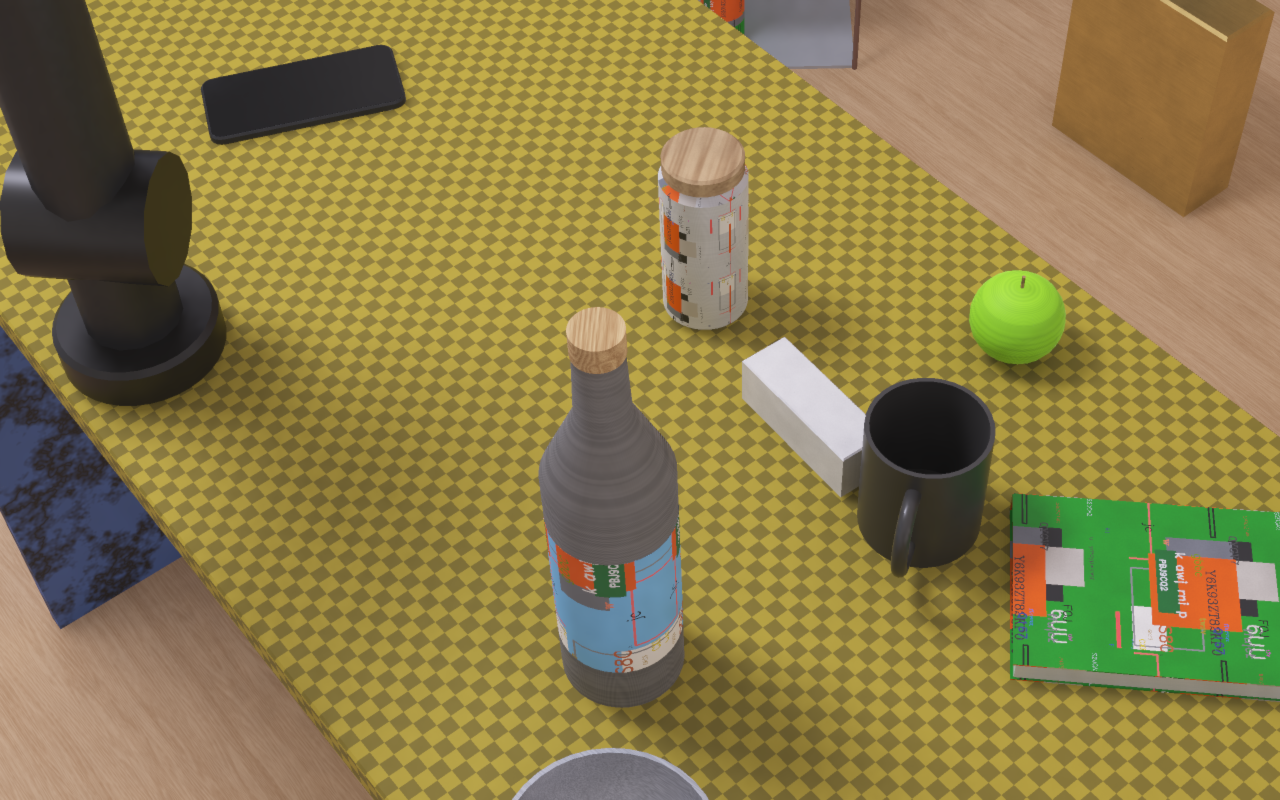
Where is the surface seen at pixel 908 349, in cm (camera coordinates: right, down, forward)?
(18.8, -3.5, 134.3)

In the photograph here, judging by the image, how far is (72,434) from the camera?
6.854ft

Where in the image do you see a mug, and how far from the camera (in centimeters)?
(929,445), 125.0 centimeters

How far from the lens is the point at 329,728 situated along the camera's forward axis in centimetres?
116.7

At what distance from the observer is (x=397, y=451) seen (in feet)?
4.272

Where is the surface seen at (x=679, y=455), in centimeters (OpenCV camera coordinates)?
(2.7, 3.7, 129.0)

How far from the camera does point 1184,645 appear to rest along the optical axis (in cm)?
115.9

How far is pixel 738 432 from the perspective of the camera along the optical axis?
1.301m

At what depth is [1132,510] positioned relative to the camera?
1225 mm

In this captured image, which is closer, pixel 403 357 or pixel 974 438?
pixel 974 438

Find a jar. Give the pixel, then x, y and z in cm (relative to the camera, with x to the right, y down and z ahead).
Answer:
[704, 227], at (4.3, -11.5, 127.7)

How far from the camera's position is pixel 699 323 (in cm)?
135.0

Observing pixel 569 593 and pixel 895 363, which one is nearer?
pixel 569 593

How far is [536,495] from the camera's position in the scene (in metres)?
1.273

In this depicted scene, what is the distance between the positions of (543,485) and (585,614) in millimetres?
97

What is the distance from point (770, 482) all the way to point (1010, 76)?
1.716 m

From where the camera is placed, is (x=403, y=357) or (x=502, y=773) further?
(x=403, y=357)

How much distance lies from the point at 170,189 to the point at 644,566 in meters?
0.439

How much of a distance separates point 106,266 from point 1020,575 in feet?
2.022
